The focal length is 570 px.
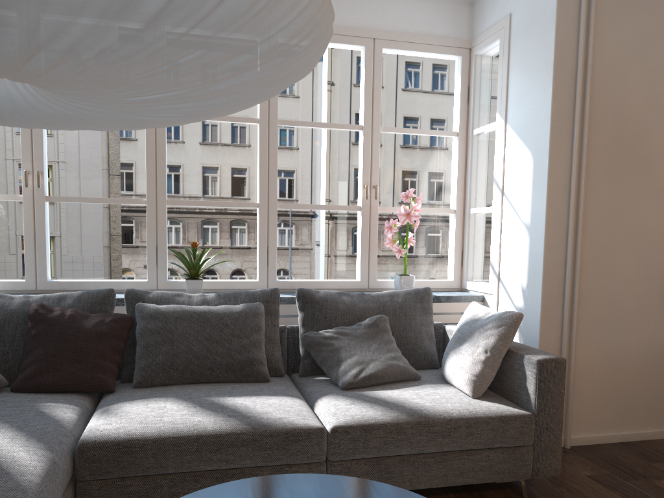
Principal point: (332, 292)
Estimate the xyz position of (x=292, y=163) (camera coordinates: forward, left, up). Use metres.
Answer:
(56.28, 3.85, 12.66)

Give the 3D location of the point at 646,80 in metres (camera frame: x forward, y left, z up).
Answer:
(3.20, -1.75, 1.18)

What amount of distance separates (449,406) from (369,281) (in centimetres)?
148

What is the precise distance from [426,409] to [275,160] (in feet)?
6.39

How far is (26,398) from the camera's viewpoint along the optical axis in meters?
2.52

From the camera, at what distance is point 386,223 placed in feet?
12.4

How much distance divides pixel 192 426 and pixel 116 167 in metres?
58.2

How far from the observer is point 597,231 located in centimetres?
321

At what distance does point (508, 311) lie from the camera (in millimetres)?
2769

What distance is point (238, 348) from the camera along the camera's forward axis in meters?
2.87

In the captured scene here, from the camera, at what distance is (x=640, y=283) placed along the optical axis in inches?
131

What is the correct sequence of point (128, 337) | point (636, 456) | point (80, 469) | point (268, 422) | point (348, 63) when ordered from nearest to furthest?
1. point (80, 469)
2. point (268, 422)
3. point (128, 337)
4. point (636, 456)
5. point (348, 63)

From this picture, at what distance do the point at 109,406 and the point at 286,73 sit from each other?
1778 millimetres

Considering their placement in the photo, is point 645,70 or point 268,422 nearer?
point 268,422

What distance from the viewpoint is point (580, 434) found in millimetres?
3313

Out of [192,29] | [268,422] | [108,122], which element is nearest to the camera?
[192,29]

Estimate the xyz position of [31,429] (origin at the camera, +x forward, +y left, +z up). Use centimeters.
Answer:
(214, 112, -51)

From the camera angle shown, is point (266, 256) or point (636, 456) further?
point (266, 256)

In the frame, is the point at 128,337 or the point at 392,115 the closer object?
the point at 128,337

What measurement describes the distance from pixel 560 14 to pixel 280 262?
54.2 metres

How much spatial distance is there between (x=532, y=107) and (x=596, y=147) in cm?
42

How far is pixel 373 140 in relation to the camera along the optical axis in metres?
3.82

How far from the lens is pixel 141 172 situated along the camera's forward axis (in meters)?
56.5
